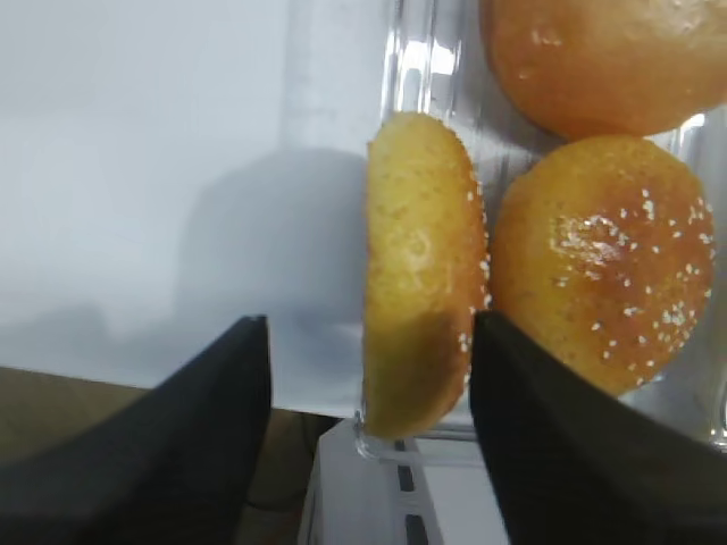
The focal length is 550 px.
Is it the case that the spot located at (423, 274) is closer to the camera than point (10, 437)? Write 1 for yes and 0 for no.
1
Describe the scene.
Golden-brown, bread-like items sit in a container on the right, next to a plain white surface. Two dark, blurry gripper fingers reach in from the bottom of the view. A white object with dark slots is partly visible below.
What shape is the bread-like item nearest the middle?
Elongated with rounded ends
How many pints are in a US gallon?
8 pints
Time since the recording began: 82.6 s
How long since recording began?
82.6 s
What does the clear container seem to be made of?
Transparent plastic
